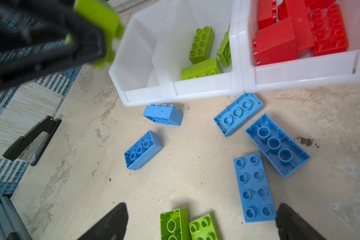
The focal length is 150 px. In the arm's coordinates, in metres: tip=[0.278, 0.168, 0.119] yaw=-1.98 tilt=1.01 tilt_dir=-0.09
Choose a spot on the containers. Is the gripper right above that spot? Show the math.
Containers: pixel (206, 90)
Spot straight below the gripper: (241, 211)
Offset right in the image ≈ -0.022 m
Offset up in the image ≈ 0.145 m
Image right, in the arm's axes = (cos(yaw), sin(yaw)) = (cos(-1.98), sin(-1.98)) = (-0.398, -0.917)
Image up, in the arm's axes = (-sin(yaw), cos(yaw)) = (0.917, -0.398)
Move = offset right · image right + offset up · image up = -0.022 · (-0.398, -0.917) + 0.145 · (0.917, -0.398) = (0.142, -0.038) m
New position = tip + move = (0.278, 0.168) + (0.142, -0.038) = (0.420, 0.130) m
Length of the move = √(0.142² + (-0.038)²) = 0.147 m
Lined up (within 0.02 m)? 0.147 ≥ 0.02, so no
